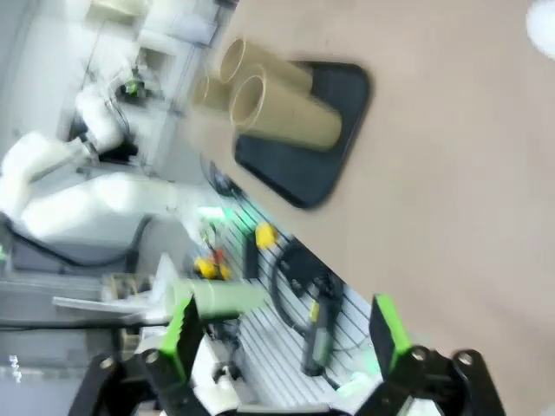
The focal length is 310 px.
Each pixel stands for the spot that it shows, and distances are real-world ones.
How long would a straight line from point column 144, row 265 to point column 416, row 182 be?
~14.4 feet
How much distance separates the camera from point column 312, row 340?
~2.0 feet
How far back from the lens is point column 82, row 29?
~9.3 feet
